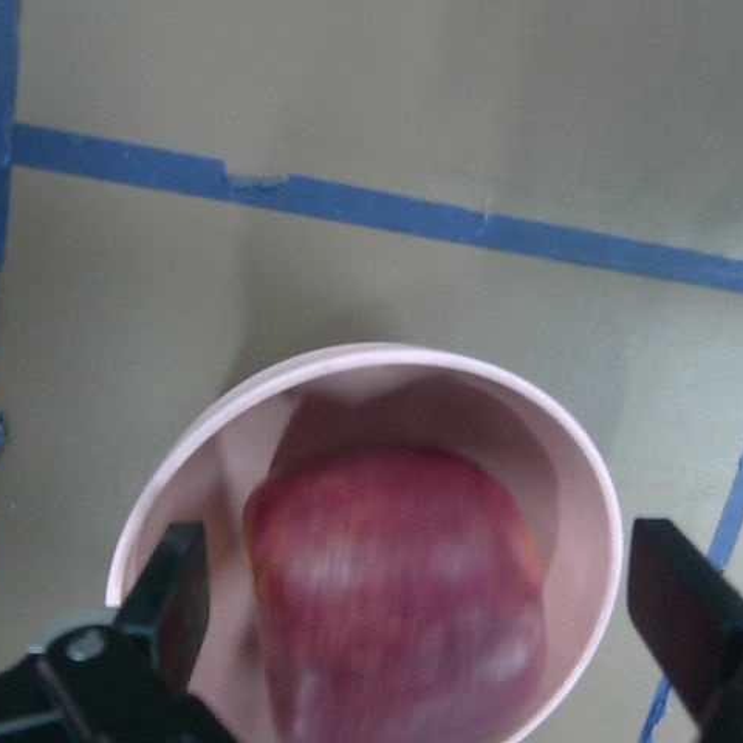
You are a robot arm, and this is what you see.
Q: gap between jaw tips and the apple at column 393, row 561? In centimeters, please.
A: Close to 0.7 cm.
